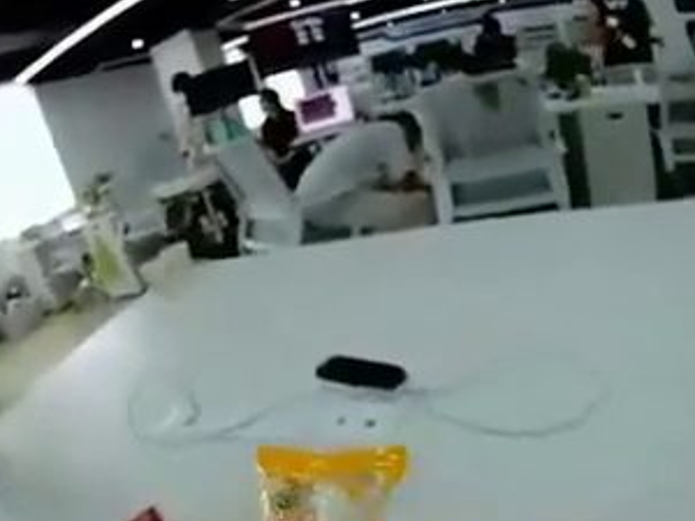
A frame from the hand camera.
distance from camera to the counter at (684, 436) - 32.7cm
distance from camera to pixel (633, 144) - 223.9cm
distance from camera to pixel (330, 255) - 101.3cm
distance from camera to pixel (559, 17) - 478.4cm
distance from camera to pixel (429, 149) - 181.9cm
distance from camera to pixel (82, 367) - 81.9cm
